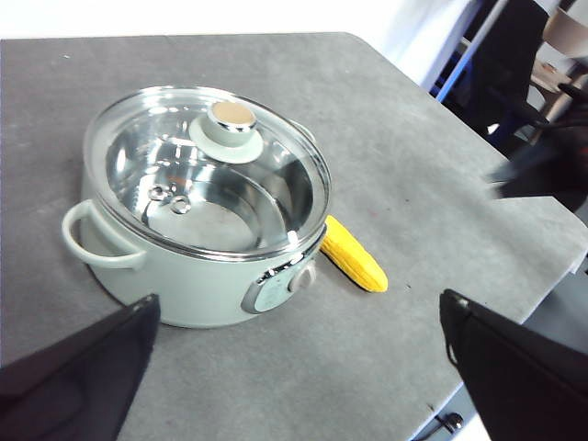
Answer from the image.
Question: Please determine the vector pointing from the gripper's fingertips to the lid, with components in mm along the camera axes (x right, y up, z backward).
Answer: -118, 87, -383

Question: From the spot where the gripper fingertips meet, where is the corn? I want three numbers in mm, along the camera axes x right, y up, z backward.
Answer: 54, -7, -404

